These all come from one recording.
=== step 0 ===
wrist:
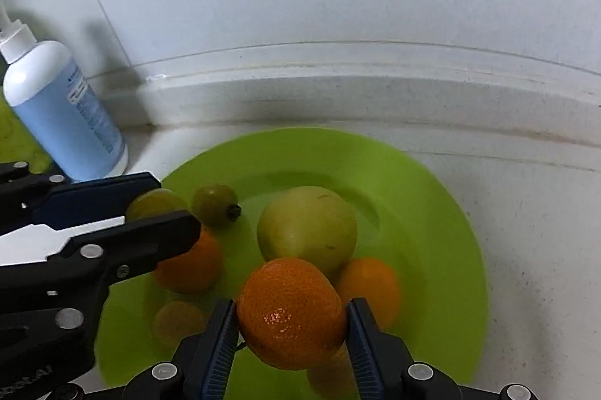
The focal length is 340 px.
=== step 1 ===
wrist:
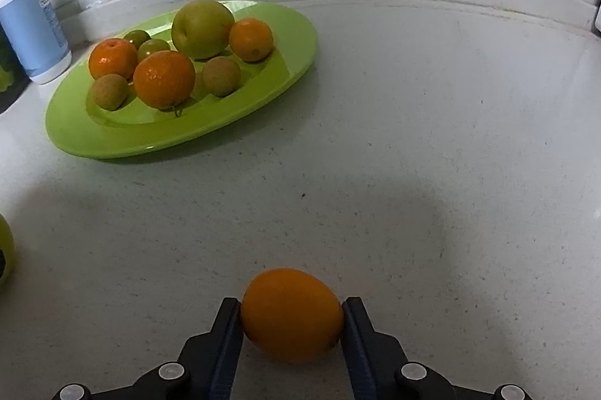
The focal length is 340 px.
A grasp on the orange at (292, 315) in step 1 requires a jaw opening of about 3.5cm.
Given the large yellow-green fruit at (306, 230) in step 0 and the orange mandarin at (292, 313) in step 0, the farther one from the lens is the large yellow-green fruit.
